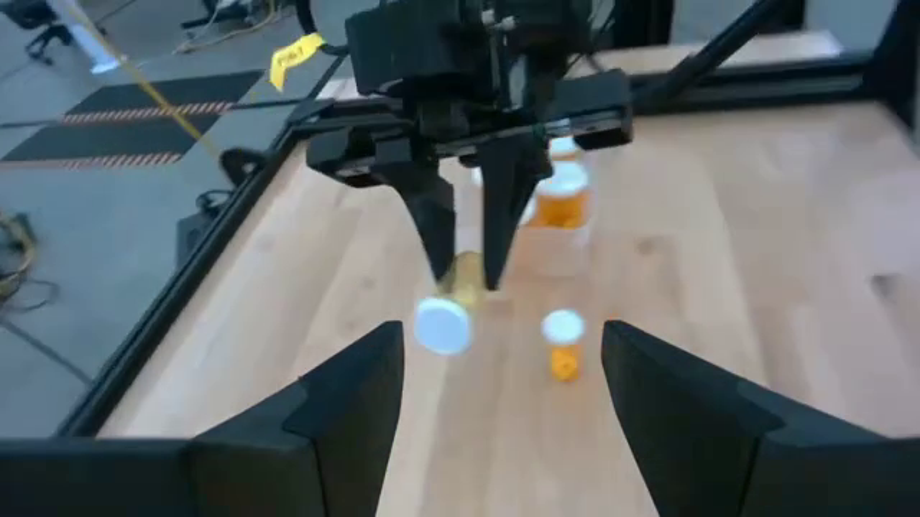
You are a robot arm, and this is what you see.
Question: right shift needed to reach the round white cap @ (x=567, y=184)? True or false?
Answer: true

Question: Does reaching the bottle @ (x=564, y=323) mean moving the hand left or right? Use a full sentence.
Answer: With respect to the fingers, the bottle @ (x=564, y=323) is located on the right.

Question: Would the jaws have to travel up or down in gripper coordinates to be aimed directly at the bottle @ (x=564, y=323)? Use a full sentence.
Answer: To aim directly at the bottle @ (x=564, y=323), the end effector must shift, in its own frame, down.

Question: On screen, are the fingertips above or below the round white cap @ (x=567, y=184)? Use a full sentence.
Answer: In the image, the fingertips are below the round white cap @ (x=567, y=184).

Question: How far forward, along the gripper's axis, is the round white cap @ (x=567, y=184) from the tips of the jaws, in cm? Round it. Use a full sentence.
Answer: The axial distance from the jaws to the round white cap @ (x=567, y=184) is 31 centimetres.

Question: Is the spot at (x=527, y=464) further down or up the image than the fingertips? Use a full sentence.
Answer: The spot at (x=527, y=464) is further down in the image.

